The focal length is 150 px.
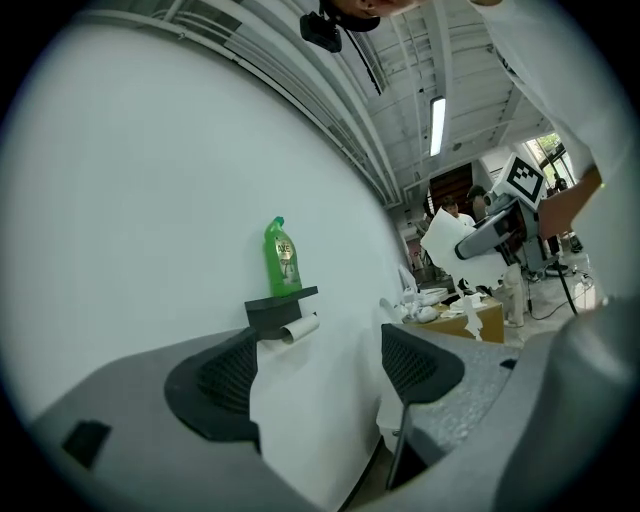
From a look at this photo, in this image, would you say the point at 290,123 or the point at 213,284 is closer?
the point at 213,284

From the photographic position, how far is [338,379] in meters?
0.432

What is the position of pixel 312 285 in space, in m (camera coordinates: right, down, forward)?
(-0.033, 0.112, 0.526)

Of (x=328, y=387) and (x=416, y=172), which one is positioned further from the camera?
(x=416, y=172)

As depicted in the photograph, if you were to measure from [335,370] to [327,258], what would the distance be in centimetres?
44.4

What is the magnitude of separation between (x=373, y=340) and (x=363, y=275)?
15.18 inches

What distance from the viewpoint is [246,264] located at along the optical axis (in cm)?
35.8

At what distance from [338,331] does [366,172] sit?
93.35 inches

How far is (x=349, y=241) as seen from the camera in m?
0.927

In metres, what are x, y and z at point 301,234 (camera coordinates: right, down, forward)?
(-0.079, -0.076, 0.583)

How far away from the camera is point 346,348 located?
530 millimetres

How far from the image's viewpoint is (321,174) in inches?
38.59

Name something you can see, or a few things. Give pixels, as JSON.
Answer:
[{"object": "holder", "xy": [279, 304]}, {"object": "old roll", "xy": [300, 327]}]

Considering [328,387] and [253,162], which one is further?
[253,162]

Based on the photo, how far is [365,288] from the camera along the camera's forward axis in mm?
874

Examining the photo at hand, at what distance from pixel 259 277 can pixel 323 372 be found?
35.7 centimetres

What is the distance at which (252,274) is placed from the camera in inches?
14.27

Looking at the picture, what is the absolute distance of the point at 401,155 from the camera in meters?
2.297
